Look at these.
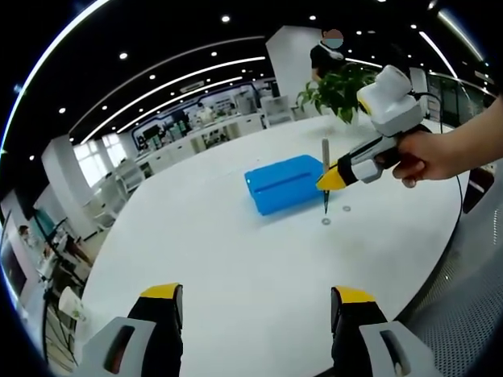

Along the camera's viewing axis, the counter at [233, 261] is 25.2 cm out.
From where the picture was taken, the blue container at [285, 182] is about 41.2 cm away.
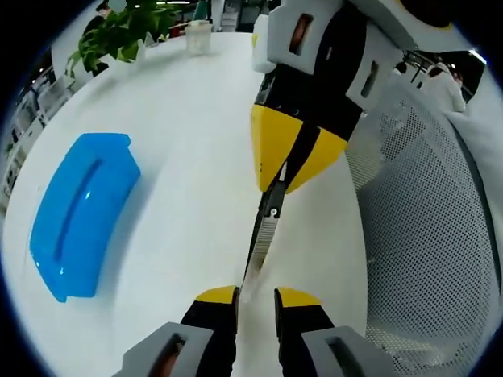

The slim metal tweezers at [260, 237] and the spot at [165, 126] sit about 20.8 cm from each other.
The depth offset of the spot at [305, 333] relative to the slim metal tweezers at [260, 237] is -4.8 cm.
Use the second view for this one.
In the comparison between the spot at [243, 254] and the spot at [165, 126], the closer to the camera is the spot at [243, 254].
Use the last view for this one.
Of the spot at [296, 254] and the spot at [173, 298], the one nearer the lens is the spot at [173, 298].
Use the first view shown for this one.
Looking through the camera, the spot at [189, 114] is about 471.4 cm away.
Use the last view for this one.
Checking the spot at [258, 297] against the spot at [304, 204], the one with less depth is the spot at [258, 297].
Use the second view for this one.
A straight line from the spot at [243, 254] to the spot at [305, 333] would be 9.1 cm long.
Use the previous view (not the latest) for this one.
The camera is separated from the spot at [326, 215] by 28.0 cm.
